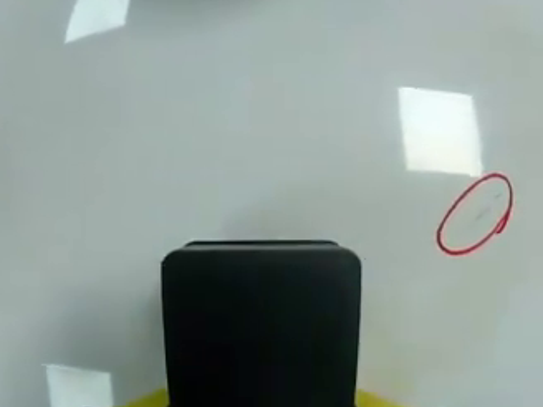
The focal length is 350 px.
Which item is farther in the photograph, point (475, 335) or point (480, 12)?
point (480, 12)

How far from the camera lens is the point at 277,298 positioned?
78mm

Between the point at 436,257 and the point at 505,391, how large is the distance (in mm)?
69

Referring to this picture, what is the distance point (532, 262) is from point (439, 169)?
0.187 feet

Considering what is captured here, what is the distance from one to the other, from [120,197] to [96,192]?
0.036ft

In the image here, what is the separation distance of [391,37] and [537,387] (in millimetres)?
164

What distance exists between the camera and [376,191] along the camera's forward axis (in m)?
0.120

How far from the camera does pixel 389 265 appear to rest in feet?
0.381

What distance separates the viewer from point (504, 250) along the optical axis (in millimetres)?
115

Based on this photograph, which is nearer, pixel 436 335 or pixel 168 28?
pixel 436 335

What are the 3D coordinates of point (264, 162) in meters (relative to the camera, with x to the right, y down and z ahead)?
(-0.003, -0.014, 0.123)

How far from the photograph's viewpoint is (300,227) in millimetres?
119

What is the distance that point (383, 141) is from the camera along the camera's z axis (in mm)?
122

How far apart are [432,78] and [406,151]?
0.119 feet

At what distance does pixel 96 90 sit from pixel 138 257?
0.246 ft

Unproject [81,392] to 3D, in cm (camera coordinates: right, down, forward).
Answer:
(-7.9, 7.6, 11.3)

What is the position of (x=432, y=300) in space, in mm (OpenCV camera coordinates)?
(59, 33, 114)

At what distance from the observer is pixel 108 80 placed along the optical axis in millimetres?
131

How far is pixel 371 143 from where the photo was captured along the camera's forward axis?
0.123 meters

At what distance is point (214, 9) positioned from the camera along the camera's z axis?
134 mm

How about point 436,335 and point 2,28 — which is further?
point 2,28
